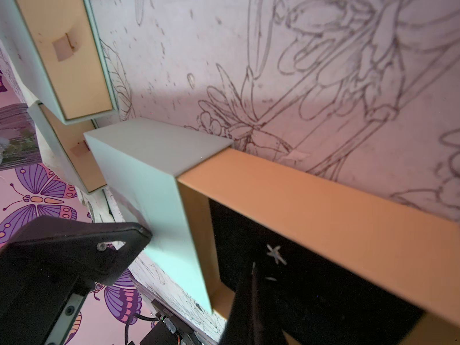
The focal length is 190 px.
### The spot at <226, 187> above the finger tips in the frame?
Yes.

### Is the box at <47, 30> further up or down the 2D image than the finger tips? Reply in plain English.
The box at <47, 30> is further up in the 2D image.

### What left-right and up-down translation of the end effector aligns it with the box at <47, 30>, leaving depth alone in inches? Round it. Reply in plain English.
5 in to the left and 4 in up in the gripper's own frame.

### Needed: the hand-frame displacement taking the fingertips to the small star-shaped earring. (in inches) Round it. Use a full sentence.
It's 0 in to the right, 1 in up and 0 in back.

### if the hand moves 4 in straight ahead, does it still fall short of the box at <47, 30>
No

